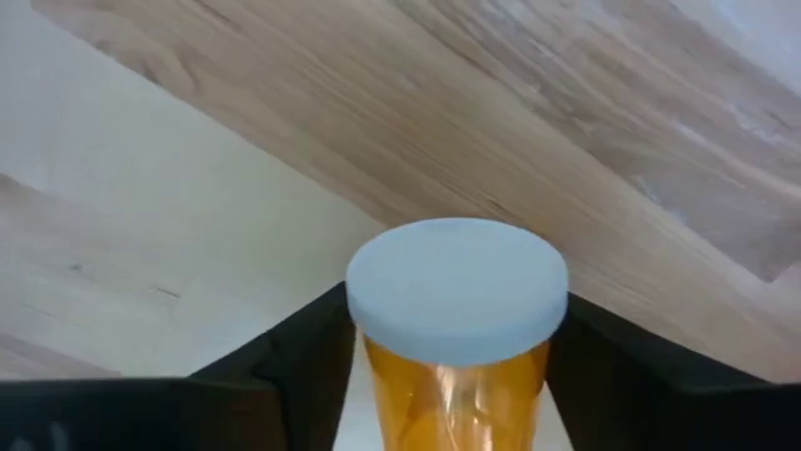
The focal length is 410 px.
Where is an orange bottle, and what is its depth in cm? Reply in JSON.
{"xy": [453, 338], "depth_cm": 7.5}
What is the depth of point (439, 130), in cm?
9.8
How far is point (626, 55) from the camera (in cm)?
9.0
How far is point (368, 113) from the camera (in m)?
0.097
